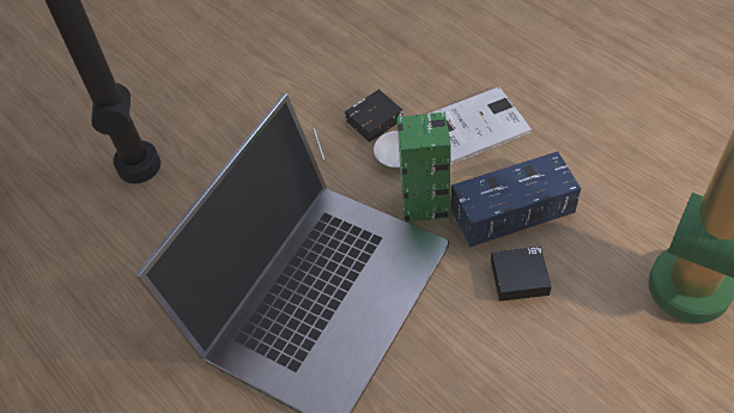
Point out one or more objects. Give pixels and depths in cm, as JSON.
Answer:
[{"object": "book", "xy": [483, 123], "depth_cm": 143.5}, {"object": "laptop", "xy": [290, 275], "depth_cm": 128.0}, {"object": "box", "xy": [514, 198], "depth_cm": 126.6}]

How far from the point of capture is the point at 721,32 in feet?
5.041

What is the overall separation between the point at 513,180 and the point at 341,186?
11.66 inches

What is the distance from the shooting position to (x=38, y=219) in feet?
4.582

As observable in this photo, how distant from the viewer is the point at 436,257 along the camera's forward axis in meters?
1.280

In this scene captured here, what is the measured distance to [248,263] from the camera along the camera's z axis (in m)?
1.242

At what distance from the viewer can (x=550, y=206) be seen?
1.282m

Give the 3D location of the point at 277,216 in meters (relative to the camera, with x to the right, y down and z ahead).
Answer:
(-0.142, 0.015, 1.274)

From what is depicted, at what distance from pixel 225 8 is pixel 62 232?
1.939 ft

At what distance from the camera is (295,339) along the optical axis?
3.988ft

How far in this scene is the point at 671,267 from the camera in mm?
1214

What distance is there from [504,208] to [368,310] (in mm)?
265

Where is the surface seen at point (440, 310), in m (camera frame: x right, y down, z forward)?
(0.112, 0.160, 1.240)

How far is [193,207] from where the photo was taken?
1106mm

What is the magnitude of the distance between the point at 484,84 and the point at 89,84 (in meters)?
0.699
